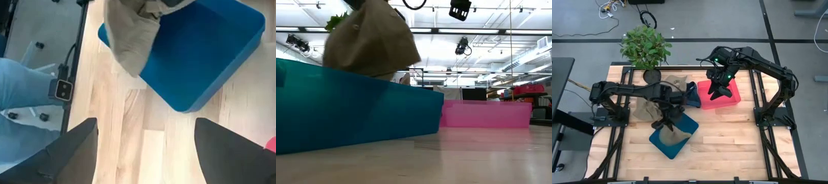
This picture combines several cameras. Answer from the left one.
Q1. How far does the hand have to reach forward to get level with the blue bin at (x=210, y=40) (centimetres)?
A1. 34.5 centimetres or so.

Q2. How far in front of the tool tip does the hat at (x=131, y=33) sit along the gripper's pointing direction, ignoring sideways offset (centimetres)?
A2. 24.5 centimetres more.

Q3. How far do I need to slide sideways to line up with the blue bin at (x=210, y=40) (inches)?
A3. Roughly 5.6 inches to the right for the blue bin at (x=210, y=40).

